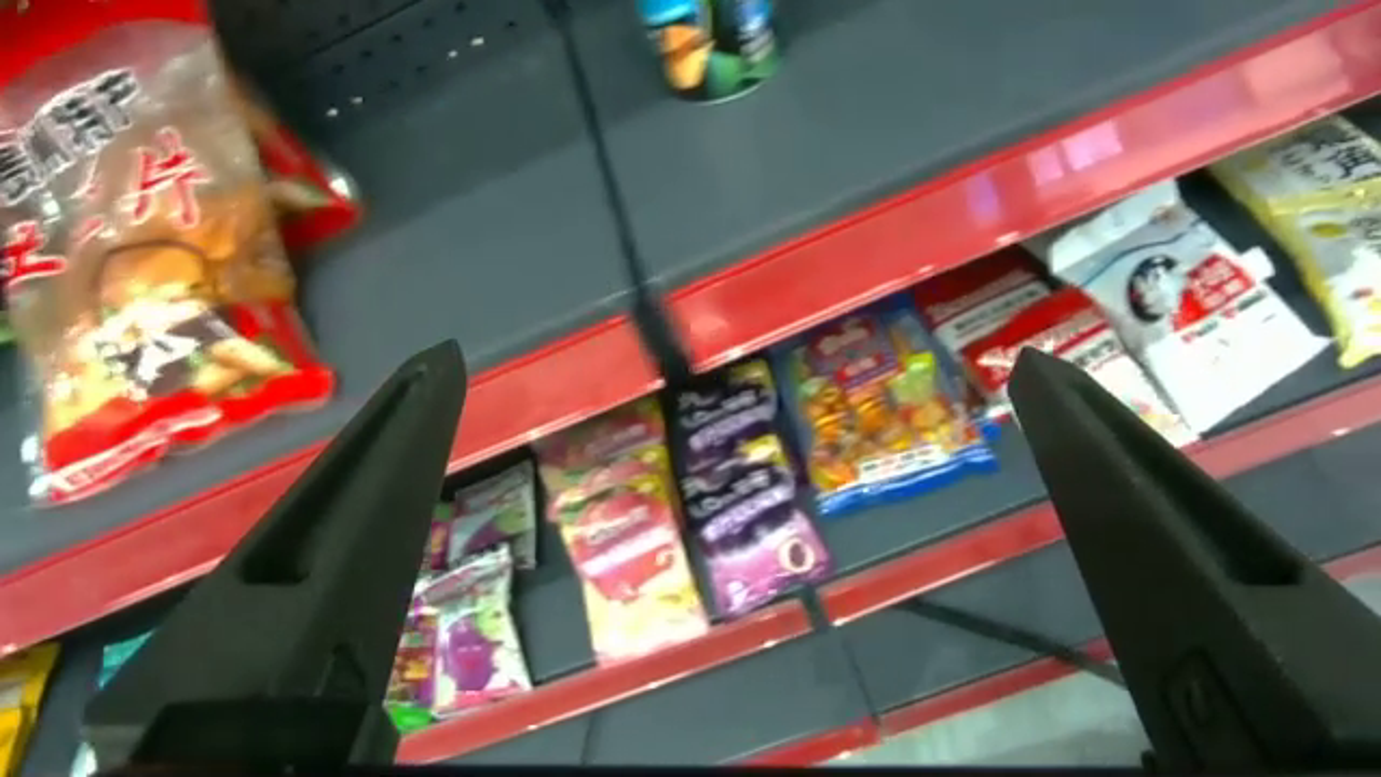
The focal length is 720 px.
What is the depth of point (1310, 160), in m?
0.686
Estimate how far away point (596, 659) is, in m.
0.673
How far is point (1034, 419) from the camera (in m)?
0.116
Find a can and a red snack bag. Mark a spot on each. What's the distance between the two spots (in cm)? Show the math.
Can: at (713, 35), depth: about 35.4 cm
Red snack bag: at (165, 346), depth: about 34.5 cm
Difference in the image plane: about 30.9 cm
Depth difference = 35.4 - 34.5 = 0.9 cm
Distance = sqrt(difference in the image plane^2 + depth difference^2) = sqrt(30.9^2 + 0.9^2) = 30.9 cm
